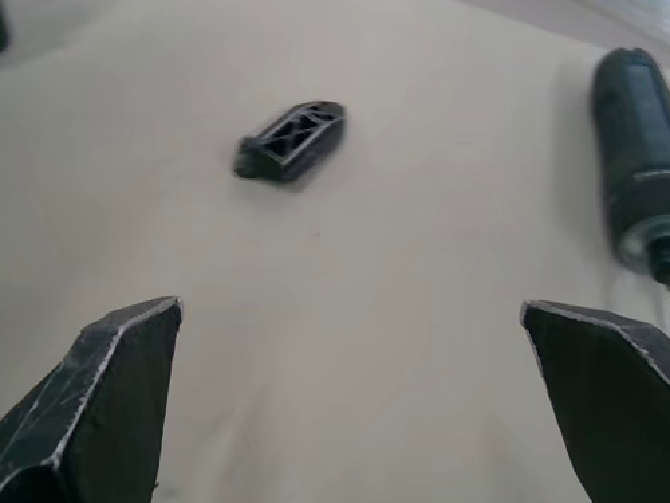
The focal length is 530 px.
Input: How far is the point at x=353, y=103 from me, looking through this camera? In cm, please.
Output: 26.7 cm
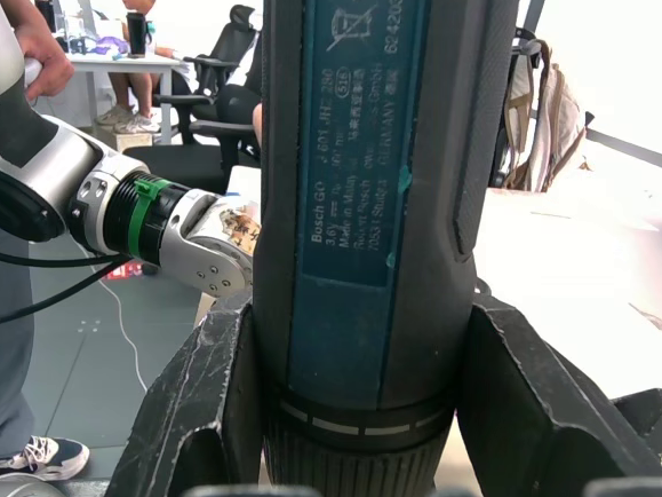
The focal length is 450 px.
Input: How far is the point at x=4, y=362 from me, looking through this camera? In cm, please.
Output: 78.5 cm
